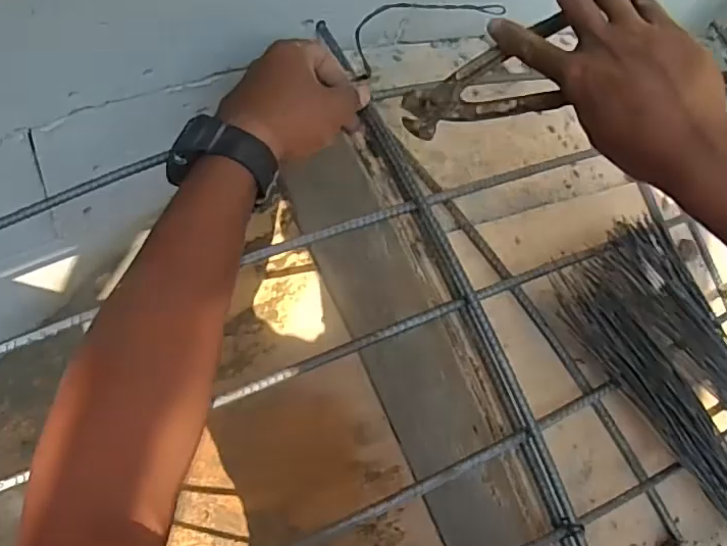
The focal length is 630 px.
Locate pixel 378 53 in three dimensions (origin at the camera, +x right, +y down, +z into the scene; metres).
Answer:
(0.016, -0.207, 0.563)

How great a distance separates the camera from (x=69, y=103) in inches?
17.51

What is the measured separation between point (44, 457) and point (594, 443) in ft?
1.294

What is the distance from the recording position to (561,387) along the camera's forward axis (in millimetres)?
478

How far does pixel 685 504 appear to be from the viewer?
1.562ft

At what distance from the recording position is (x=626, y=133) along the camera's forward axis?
0.320 meters

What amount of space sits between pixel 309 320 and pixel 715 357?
1.317ft

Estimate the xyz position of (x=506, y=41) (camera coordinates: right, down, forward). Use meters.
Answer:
(0.096, -0.158, 0.394)

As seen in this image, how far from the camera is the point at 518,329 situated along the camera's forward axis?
0.483 metres

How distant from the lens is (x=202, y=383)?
0.333 metres

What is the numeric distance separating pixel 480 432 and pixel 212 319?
0.235m

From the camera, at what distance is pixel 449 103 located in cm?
43.8

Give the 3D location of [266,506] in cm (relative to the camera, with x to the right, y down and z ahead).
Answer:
(-10.3, 24.7, 62.9)

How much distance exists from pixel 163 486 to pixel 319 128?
0.238m

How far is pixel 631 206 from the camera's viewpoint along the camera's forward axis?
584 mm

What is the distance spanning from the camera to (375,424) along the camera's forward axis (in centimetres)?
59.8
